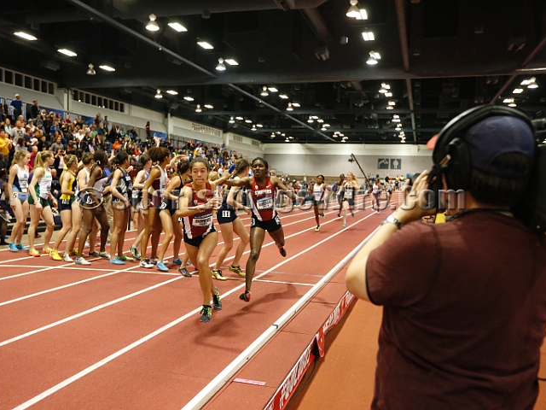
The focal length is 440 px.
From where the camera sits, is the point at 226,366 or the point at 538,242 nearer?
the point at 538,242

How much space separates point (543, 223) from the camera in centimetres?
123

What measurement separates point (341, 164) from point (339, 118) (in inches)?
730

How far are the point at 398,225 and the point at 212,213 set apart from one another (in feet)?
15.5

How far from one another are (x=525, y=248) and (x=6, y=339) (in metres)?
5.33

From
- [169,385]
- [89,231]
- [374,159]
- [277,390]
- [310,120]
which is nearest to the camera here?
[277,390]

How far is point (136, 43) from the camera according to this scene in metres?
18.2

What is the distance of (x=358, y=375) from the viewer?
13.3ft

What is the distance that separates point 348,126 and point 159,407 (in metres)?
35.7

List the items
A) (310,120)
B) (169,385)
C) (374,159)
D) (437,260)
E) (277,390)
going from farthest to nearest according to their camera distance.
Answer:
(374,159), (310,120), (169,385), (277,390), (437,260)

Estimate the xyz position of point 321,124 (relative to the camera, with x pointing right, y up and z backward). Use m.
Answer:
(4.38, 7.32, -40.16)

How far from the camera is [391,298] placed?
48.5 inches

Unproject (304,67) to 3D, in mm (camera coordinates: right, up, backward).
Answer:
(1236, 5324, -17088)

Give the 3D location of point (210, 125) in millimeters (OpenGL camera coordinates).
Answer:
(-5822, 7405, -40988)

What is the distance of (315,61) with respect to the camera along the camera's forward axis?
55.3ft

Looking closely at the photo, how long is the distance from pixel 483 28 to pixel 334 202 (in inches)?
814

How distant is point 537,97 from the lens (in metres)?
21.8

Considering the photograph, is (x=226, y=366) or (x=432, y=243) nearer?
(x=432, y=243)

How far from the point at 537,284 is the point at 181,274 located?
288 inches

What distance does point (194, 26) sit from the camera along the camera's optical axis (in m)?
15.1

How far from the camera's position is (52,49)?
58.2ft

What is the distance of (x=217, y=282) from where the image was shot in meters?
7.61

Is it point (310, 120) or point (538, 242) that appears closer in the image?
point (538, 242)
